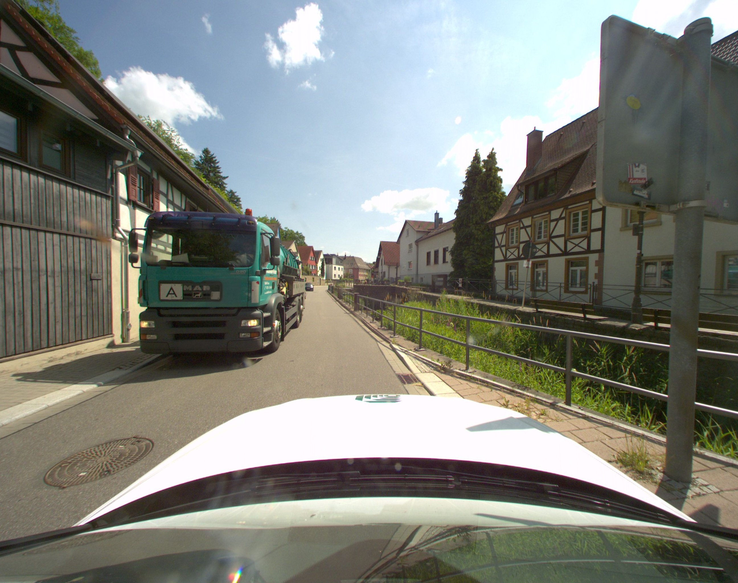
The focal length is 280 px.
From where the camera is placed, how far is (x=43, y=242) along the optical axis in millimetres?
5172

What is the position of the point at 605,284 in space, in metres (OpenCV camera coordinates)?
(11.23, -0.24, 13.39)

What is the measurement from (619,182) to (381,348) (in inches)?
227

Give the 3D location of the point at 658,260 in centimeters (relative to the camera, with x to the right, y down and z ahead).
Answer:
(1196, -122, 1160)

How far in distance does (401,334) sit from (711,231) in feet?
39.4

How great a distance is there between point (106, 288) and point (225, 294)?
3.41m

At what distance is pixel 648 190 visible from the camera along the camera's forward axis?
2.14m

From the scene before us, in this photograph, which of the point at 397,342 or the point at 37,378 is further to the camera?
the point at 397,342

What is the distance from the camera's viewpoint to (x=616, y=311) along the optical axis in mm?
10260

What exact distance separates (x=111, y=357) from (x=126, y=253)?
2.68 meters

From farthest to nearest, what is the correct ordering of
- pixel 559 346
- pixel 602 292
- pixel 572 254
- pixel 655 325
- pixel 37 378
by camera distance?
pixel 572 254 > pixel 602 292 > pixel 559 346 > pixel 655 325 > pixel 37 378

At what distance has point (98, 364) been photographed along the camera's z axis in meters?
5.39

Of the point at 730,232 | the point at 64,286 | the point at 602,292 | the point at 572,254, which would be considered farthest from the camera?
the point at 572,254

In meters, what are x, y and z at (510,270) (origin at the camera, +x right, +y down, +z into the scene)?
(9.72, -1.40, 19.71)

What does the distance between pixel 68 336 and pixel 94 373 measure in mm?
1517

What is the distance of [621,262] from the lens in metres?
12.8

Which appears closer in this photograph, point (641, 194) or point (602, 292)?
point (641, 194)

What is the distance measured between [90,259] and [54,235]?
2.68ft

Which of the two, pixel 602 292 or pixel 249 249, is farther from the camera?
pixel 602 292

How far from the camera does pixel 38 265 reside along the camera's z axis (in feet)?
16.6

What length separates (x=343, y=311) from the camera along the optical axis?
59.4 feet

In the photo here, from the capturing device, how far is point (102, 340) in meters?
6.38

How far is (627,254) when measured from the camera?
12.5 m
